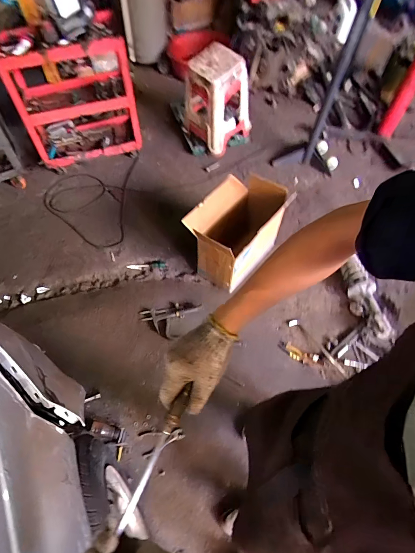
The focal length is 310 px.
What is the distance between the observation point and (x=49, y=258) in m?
1.92

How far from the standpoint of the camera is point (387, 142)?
251.8cm

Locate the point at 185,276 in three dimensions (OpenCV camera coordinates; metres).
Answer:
(-0.142, 0.014, 1.936)

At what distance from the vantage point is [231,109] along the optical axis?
248.2cm

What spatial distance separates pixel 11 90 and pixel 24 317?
4.553ft

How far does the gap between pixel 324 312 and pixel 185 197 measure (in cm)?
136.5

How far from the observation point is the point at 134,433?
1.31m

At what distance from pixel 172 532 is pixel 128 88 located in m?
2.56

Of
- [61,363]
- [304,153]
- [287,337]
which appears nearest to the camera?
[61,363]

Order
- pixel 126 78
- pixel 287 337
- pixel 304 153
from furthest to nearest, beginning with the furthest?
pixel 304 153 > pixel 126 78 > pixel 287 337

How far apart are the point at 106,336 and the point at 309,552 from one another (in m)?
1.38

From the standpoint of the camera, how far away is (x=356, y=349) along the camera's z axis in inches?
64.54

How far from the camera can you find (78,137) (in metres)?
2.57

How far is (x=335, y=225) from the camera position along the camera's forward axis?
0.45 m

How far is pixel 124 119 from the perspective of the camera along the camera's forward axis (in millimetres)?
2518

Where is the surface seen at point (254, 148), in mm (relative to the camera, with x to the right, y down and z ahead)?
(340, -949, 2597)

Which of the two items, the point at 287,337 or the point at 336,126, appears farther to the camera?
the point at 336,126

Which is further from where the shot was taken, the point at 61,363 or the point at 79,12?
the point at 79,12

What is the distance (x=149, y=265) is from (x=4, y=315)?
993 millimetres

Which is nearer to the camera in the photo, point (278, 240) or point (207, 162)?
point (278, 240)

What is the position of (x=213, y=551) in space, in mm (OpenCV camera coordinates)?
(28, 1064, 1065)

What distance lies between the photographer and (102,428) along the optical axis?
4.189 ft

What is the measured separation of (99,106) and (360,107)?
1.81m
